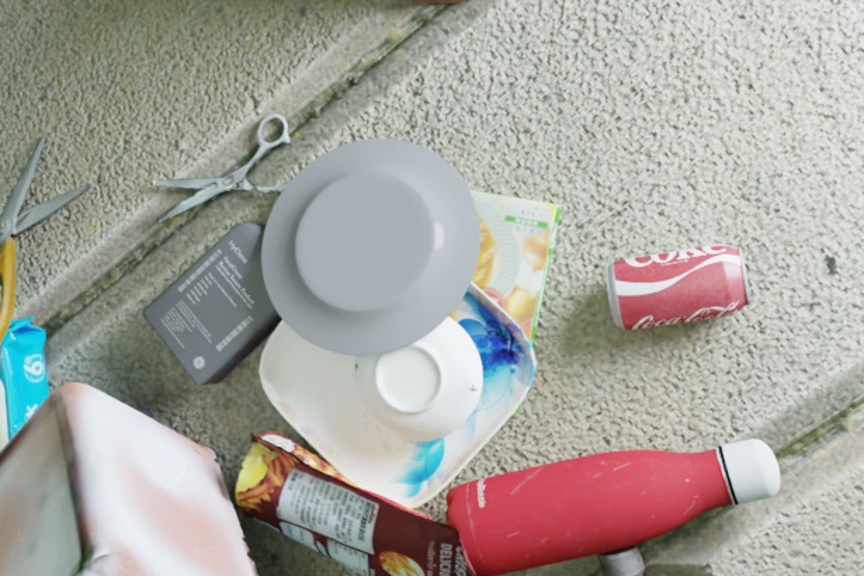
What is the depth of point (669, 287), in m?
0.930
